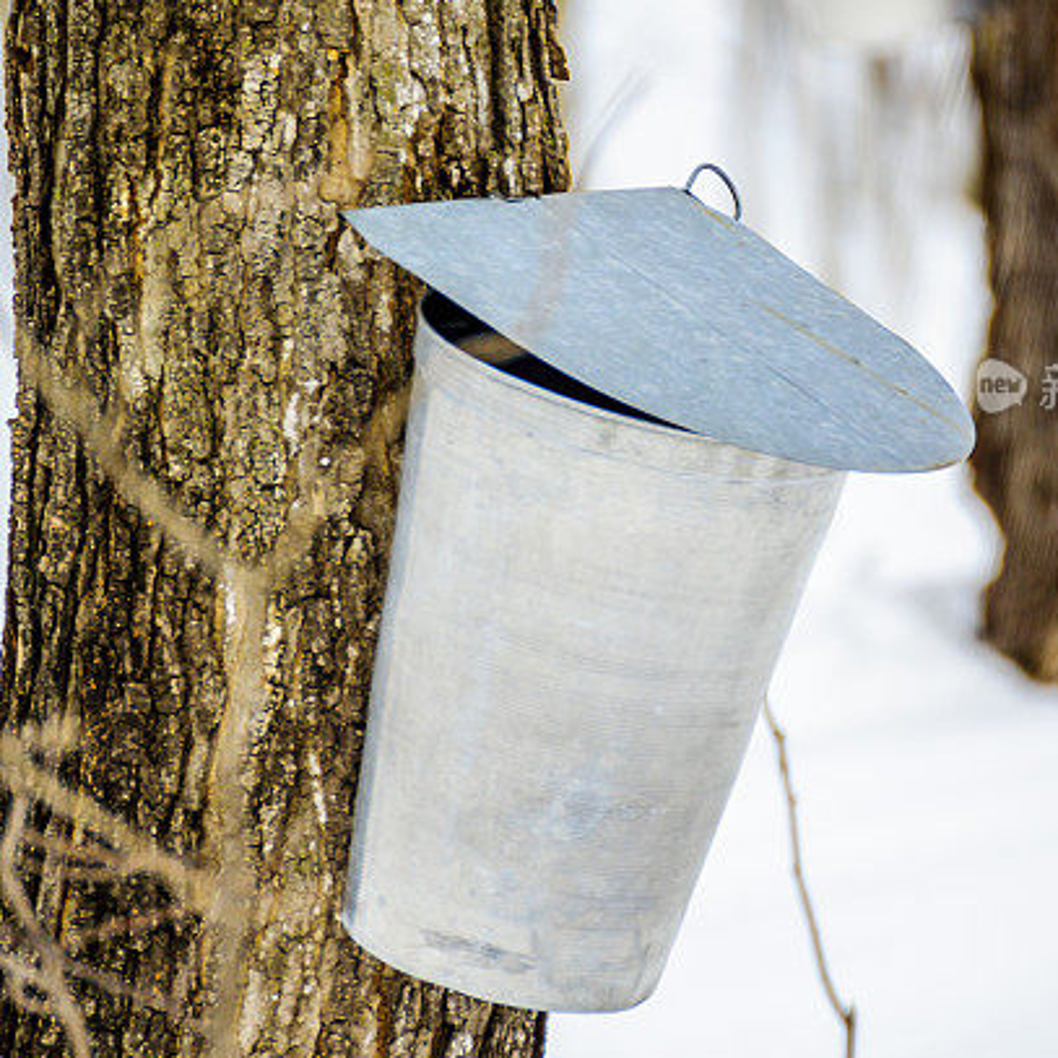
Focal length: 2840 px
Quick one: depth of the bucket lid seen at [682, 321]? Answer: 4.2 ft
